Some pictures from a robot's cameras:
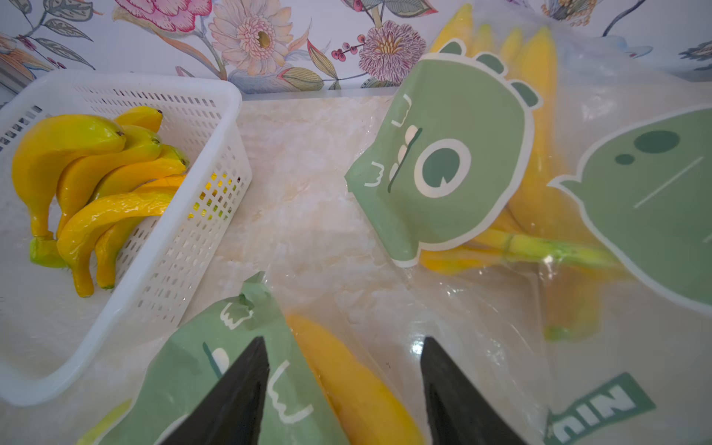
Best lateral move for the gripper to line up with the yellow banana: left.
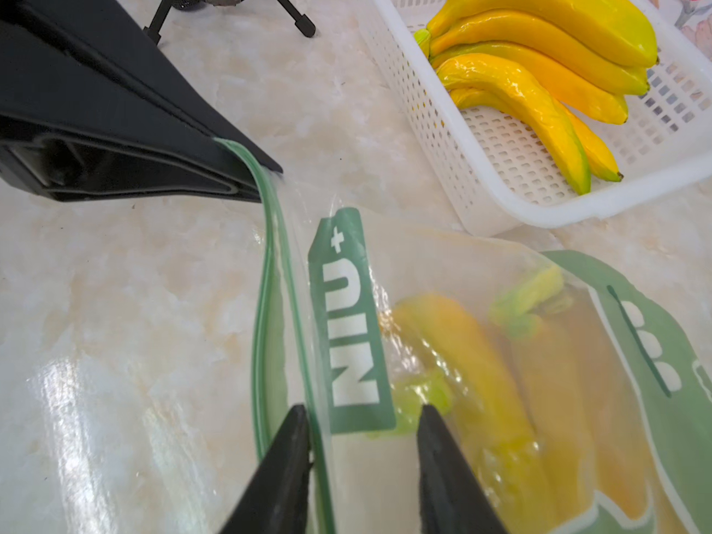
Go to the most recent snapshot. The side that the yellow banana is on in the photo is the right.
